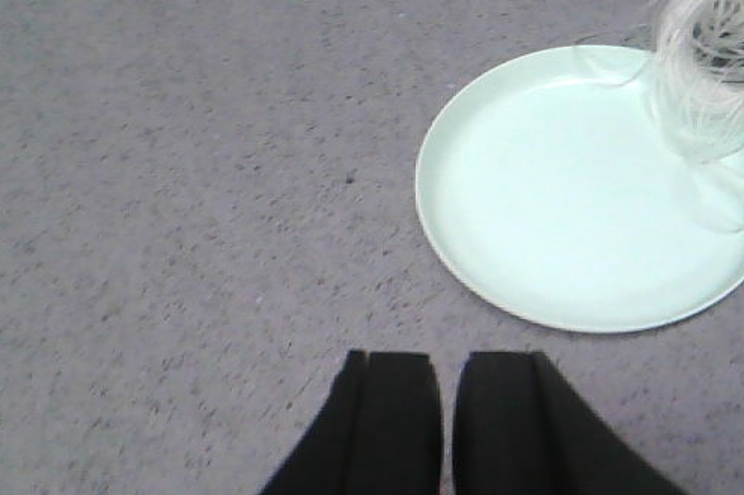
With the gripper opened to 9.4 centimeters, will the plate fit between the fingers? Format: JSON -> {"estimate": false}
